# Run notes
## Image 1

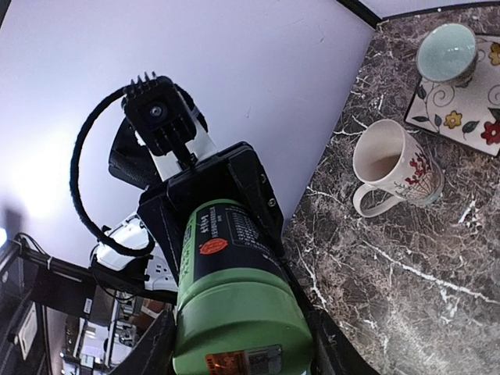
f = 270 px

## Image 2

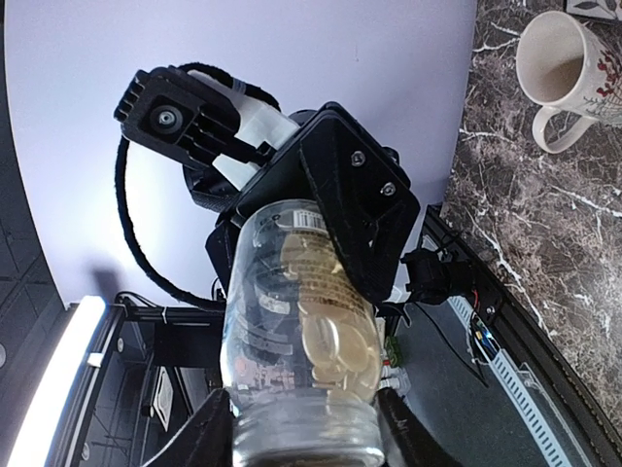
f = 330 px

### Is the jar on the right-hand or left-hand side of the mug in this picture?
Left.

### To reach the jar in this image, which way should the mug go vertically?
Down.

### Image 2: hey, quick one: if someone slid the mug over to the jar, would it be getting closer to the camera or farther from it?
Closer.

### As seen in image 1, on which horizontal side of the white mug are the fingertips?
Left.

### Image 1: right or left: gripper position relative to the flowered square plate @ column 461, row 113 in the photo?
Left.

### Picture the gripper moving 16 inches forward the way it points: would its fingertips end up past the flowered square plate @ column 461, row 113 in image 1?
Yes.

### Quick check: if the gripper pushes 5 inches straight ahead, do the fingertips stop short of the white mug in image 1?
Yes.

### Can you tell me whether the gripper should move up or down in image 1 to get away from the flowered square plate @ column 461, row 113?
Down.

